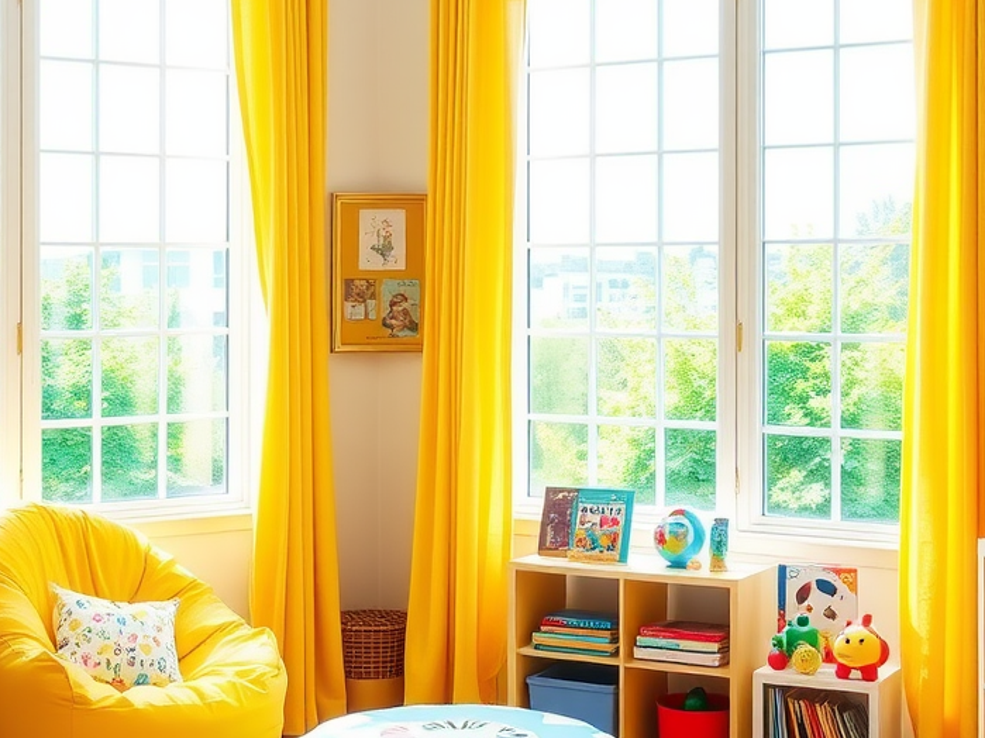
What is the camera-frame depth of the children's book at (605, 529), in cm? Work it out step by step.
Opposite edges: (605, 488), (598, 560)
Real size across the view ~ 20.5 cm
Size in the image = sqrt((605 - 598)**2 + (560 - 488)**2) = 72 px
Focal length ~ 1750 px
Distance from the camera = focal length * real size / size in the image = 1750 * 20.5 / 72 = 498.3 cm
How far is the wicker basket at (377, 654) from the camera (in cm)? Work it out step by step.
Opposite edges: (373, 609), (373, 709)
Real size across the view ~ 30.6 cm
Size in the image = 709 - 609 = 100 px
Distance from the camera = focal length * real size / size in the image = 1750 * 30.6 / 100 = 535.5 cm
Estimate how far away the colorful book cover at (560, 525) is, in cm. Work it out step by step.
Opposite edges: (561, 486), (552, 556)
Real size across the view ~ 20.3 cm
Size in the image = sqrt((561 - 552)**2 + (556 - 486)**2) = 71 px
Distance from the camera = focal length * real size / size in the image = 1750 * 20.3 / 71 = 500.4 cm
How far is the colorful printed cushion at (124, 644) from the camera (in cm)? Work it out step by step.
Opposite edges: (55, 637), (175, 637)
Real size across the view ~ 31.8 cm
Size in the image = 175 - 55 = 120 px
Distance from the camera = focal length * real size / size in the image = 1750 * 31.8 / 120 = 463.8 cm
